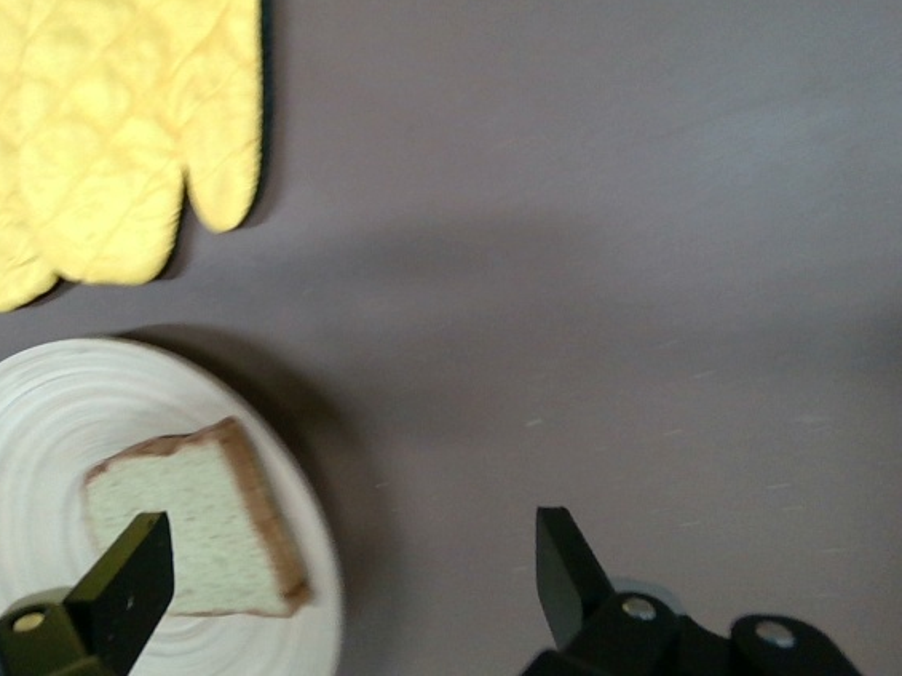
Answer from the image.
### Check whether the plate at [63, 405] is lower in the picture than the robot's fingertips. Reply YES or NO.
NO

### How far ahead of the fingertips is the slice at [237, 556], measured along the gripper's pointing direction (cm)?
18.8 cm

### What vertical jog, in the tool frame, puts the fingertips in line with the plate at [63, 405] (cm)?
Down 3.7 cm

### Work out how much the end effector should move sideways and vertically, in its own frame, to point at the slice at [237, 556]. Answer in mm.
Left 81 mm / down 117 mm

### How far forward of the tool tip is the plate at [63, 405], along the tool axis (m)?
0.229 m

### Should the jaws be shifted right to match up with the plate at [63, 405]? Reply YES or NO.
NO

